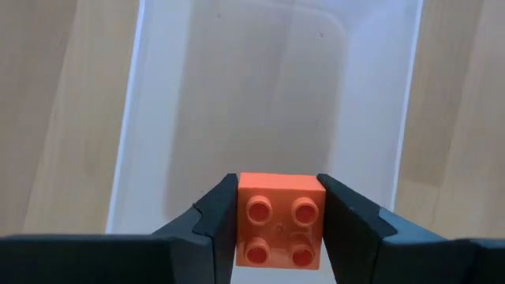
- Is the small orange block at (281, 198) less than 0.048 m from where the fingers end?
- Yes
